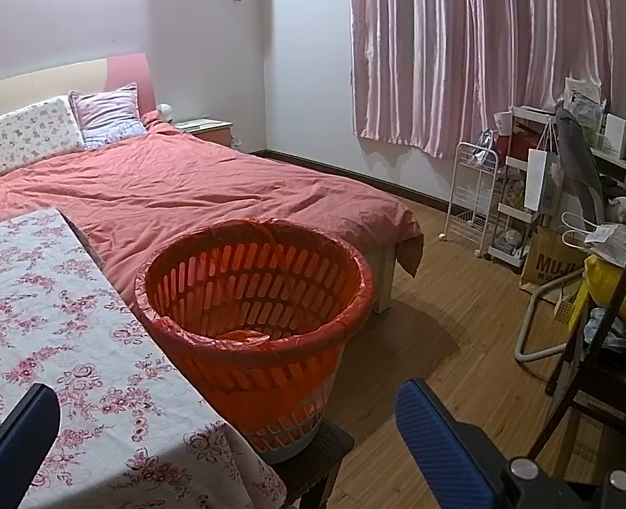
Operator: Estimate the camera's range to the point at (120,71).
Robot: 221.8 cm
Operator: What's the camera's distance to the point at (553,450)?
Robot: 98.3 cm
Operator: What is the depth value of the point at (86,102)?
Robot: 205.4 cm
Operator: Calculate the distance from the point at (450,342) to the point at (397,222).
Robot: 49.5 cm
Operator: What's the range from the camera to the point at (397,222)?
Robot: 135.9 cm
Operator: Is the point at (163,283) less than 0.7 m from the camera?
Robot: yep
